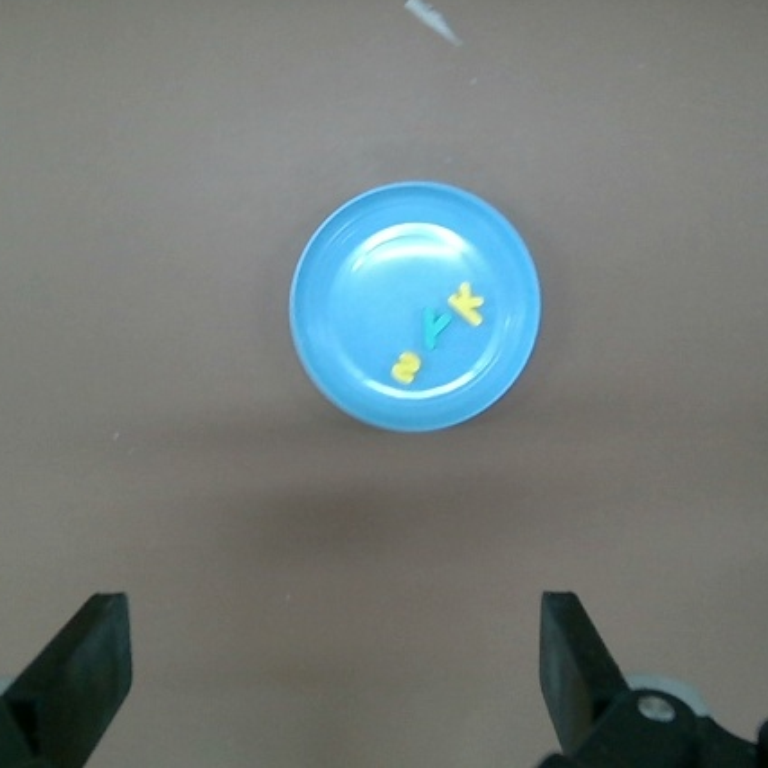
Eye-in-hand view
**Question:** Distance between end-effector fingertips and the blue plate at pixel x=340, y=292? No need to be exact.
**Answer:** ~41 cm

